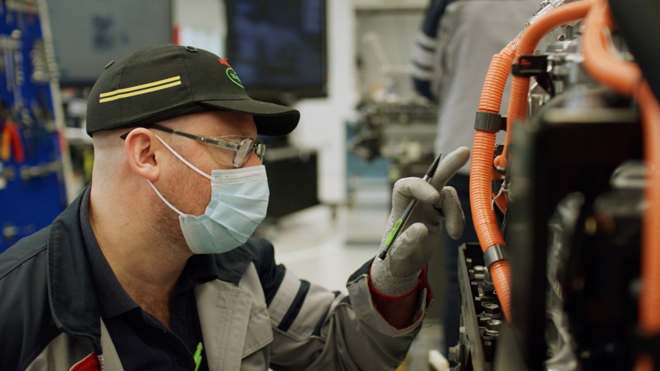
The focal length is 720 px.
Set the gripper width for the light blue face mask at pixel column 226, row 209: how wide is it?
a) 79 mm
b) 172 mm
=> b)
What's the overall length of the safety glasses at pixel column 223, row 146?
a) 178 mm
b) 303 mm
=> a)
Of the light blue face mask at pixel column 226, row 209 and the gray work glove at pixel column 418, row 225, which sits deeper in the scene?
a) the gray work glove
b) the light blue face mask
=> b)
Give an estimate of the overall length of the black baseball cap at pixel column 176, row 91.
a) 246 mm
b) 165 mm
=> a)
